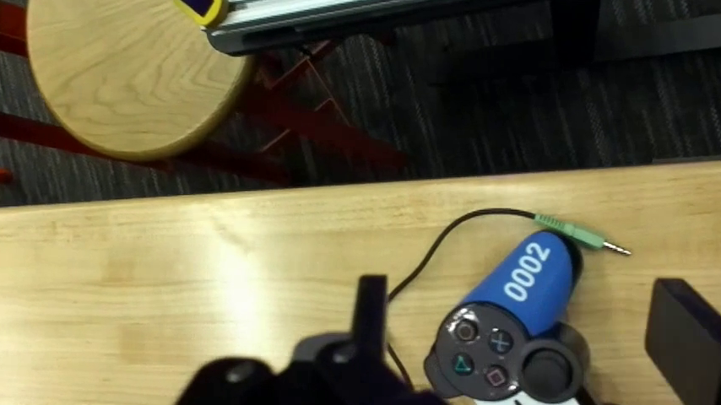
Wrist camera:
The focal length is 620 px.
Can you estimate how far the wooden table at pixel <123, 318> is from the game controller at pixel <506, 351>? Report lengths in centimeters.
approx 25.0 cm
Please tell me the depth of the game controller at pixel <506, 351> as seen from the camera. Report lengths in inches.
I'd say 10.8 in.
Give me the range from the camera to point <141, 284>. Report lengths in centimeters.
Its depth is about 39.6 cm.
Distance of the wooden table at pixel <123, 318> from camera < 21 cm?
No
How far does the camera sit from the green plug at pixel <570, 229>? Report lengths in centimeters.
Roughly 30.6 cm from the viewpoint.
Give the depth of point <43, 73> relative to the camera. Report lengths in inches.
Somewhere near 34.0 in.
